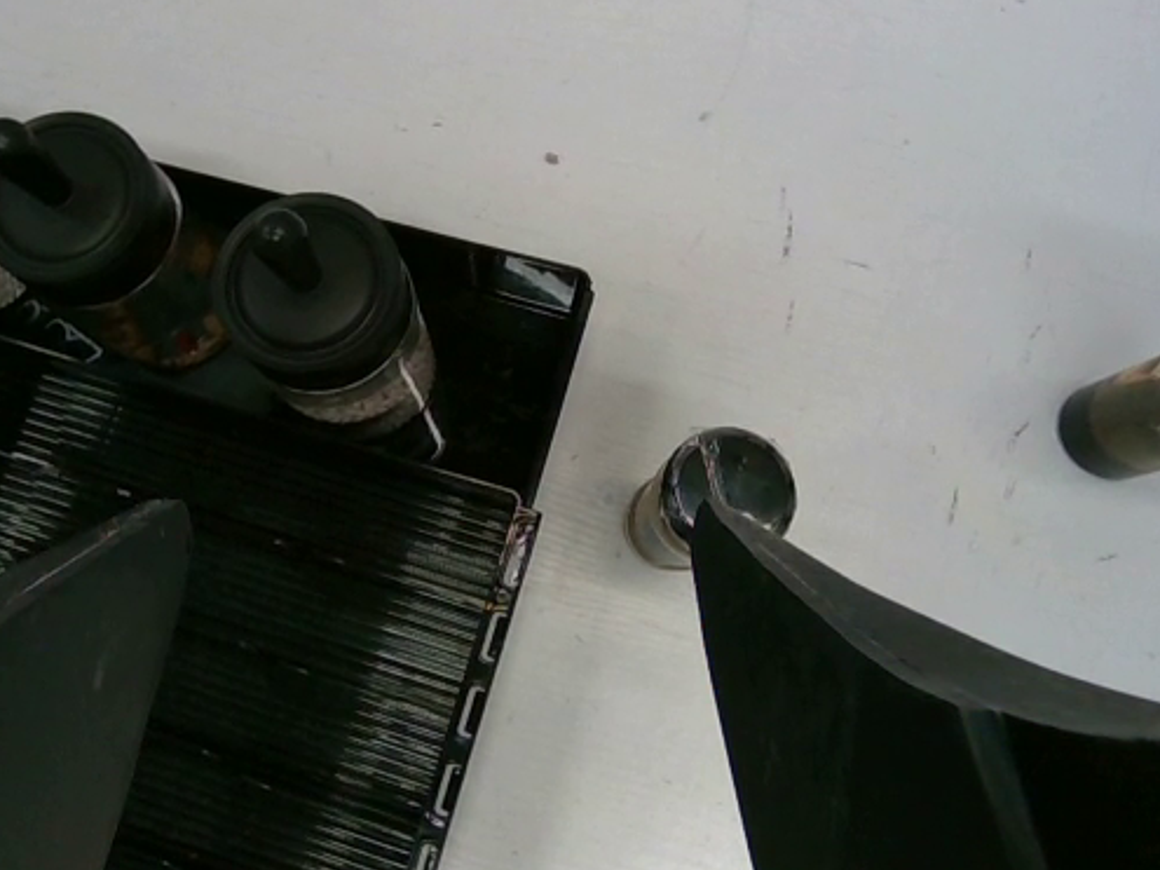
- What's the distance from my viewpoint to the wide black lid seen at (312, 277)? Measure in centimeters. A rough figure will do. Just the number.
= 28
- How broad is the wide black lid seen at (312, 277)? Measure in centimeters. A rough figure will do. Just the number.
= 6
